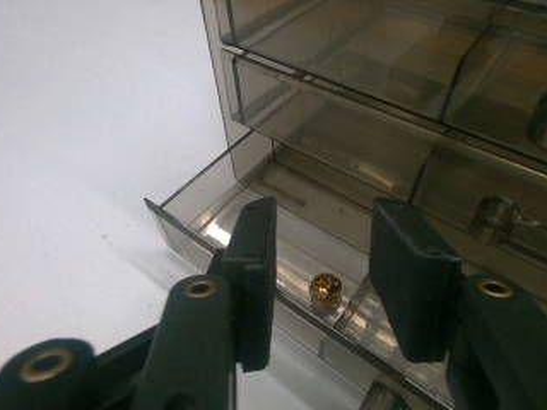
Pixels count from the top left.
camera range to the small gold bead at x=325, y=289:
13.1 cm
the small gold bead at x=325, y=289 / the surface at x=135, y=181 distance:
11.2 cm
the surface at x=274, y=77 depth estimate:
12.2 cm
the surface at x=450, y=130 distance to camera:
9.3 cm
